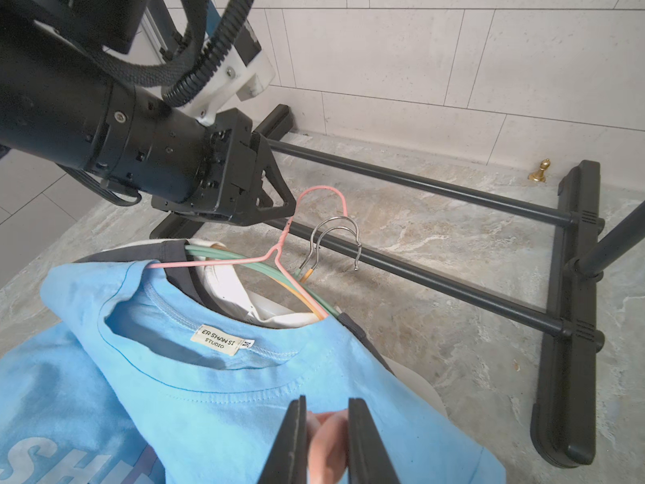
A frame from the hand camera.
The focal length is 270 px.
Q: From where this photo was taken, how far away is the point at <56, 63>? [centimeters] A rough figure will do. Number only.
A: 14
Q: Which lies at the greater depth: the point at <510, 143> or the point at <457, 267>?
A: point at <510, 143>
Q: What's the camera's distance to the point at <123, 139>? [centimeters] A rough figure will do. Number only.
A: 17
